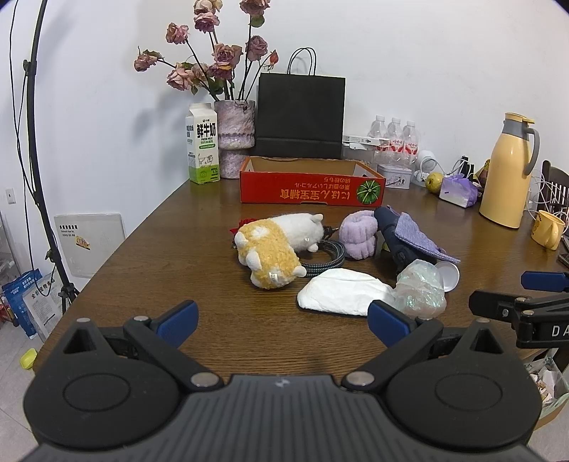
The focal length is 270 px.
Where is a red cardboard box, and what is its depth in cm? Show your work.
Location: (271, 180)
Opposite edges: (240, 179), (385, 184)
Apparent size = √((385 − 240)² + (184 − 179)²) = 145 px
Physical size ≈ 31.8 cm
Distance from the camera = focal length × physical size ÷ apparent size = 270 × 31.8 ÷ 145 = 59.2 cm
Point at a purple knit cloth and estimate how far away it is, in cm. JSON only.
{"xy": [409, 236], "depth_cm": 32.5}
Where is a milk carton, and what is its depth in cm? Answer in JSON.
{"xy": [200, 121], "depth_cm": 64.8}
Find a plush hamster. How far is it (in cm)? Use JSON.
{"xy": [265, 251], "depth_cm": 28.4}
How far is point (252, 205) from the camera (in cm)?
56.4
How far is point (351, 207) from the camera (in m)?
0.572
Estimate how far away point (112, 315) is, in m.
0.240
